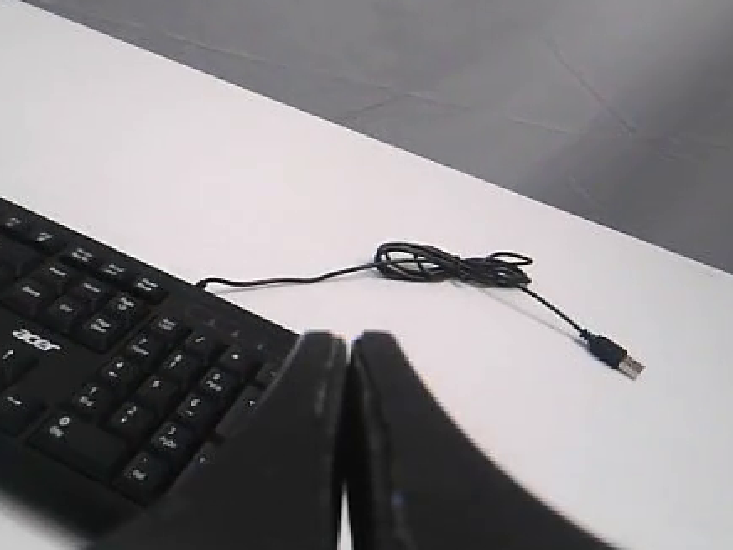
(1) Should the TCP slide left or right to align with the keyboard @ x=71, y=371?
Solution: left
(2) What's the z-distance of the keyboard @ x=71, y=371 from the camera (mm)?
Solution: 357 millimetres
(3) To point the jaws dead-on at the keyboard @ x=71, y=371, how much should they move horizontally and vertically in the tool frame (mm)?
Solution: 113 millimetres to the left; 119 millimetres down
